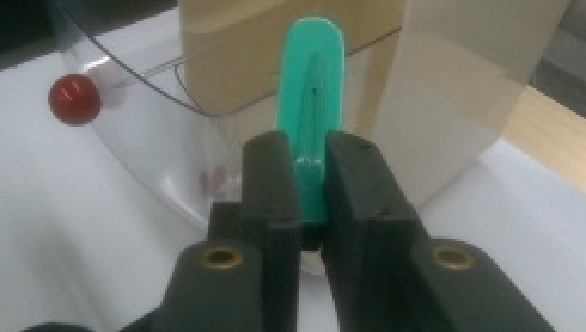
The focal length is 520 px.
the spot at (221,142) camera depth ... 0.13 metres
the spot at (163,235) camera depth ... 0.30 metres
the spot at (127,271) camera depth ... 0.28 metres
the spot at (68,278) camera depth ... 0.28 metres
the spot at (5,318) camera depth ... 0.26 metres
